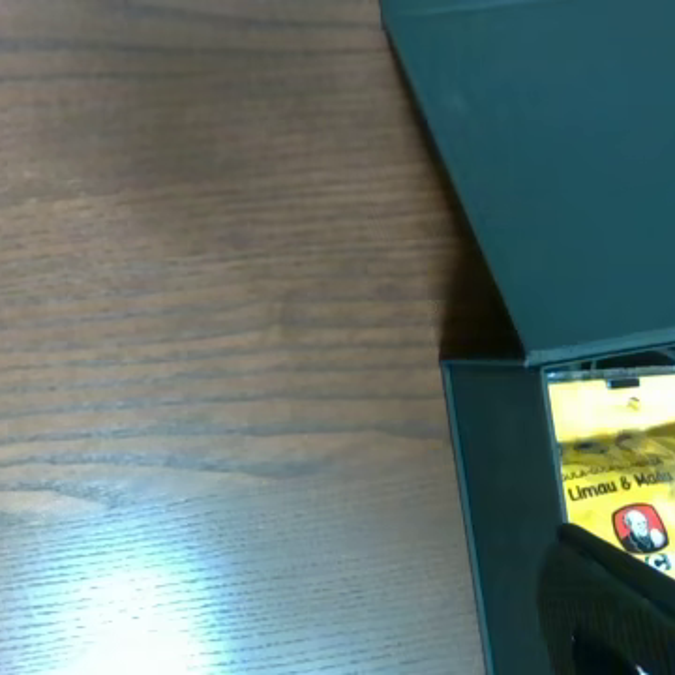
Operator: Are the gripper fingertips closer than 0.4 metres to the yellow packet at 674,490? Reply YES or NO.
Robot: YES.
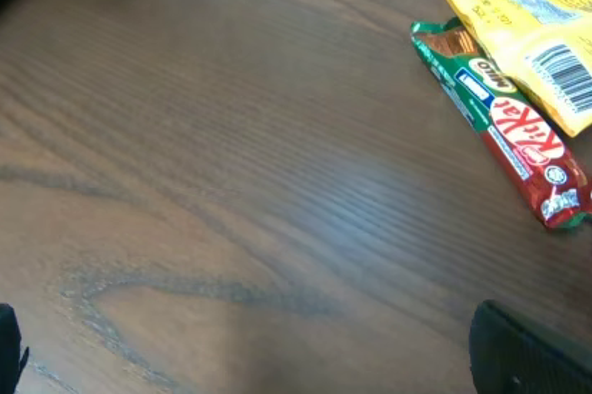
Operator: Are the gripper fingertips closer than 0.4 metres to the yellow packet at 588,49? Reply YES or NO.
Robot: YES.
